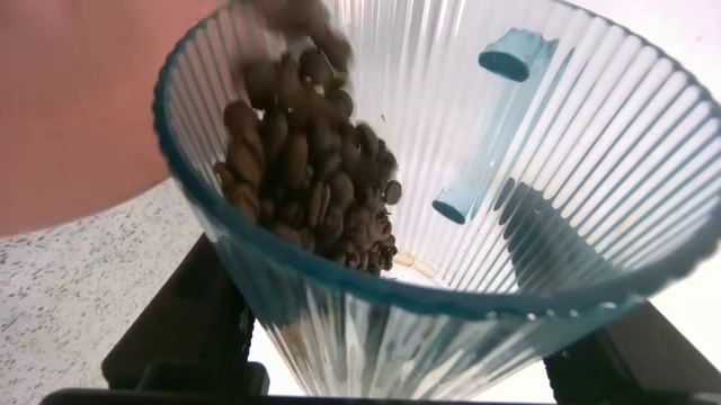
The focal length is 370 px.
Prompt: Depth estimate for point (x=86, y=338), please.
Response: 232 millimeters

Prompt: How far does the bowl at pixel (x=78, y=91) lie from the point of view of this shot?
Response: 93 millimeters

Prompt: I'm checking: point (x=177, y=214) further than 440 millimeters from the camera? Reply YES or NO.
Response: NO

Prompt: Is point (x=67, y=357) farther from the camera than point (x=126, y=153), or is it the other way around?
Response: Point (x=67, y=357)

